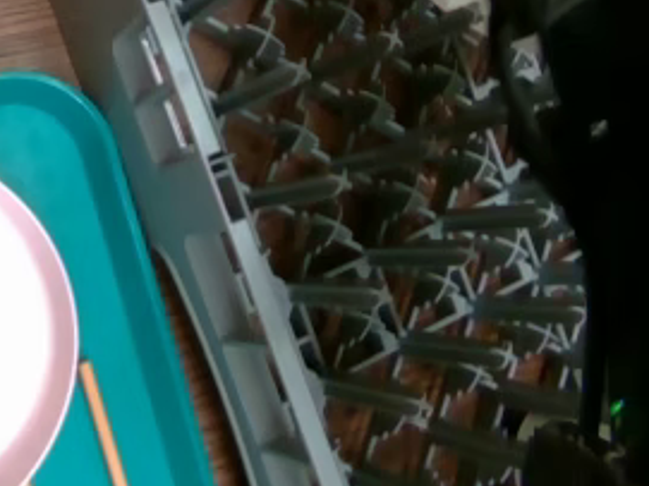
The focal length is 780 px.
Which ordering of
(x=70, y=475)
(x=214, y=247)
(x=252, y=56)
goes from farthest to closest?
(x=252, y=56) → (x=70, y=475) → (x=214, y=247)

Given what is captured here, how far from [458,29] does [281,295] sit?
0.598ft

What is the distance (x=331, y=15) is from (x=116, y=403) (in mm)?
237

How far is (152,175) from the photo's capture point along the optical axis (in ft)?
1.166

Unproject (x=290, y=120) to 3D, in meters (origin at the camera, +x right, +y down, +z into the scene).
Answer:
(-0.019, -0.067, 0.430)

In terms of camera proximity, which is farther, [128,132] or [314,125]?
[314,125]

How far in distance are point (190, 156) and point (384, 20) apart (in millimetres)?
191

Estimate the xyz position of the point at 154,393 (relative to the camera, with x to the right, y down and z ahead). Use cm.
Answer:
(-8.6, 7.6, 39.1)

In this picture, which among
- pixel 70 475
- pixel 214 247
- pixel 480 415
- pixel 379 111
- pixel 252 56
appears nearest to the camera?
pixel 214 247

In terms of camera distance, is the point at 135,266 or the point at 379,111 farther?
the point at 379,111

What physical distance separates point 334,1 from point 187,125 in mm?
162

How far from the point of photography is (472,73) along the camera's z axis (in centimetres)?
48.2

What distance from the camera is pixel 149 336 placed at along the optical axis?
0.386 meters

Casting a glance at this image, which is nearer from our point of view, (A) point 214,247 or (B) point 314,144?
(A) point 214,247

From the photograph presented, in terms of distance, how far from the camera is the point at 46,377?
1.167ft

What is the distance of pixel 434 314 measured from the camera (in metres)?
0.475

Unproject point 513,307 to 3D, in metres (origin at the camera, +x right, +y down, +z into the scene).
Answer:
(0.102, 0.035, 0.475)

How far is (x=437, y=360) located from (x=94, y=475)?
0.191m

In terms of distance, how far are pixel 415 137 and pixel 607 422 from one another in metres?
0.238

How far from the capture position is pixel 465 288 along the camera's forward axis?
47.9 cm

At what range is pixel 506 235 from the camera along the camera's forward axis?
0.481 m

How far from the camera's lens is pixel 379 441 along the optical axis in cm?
45.3

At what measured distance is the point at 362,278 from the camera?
445 millimetres
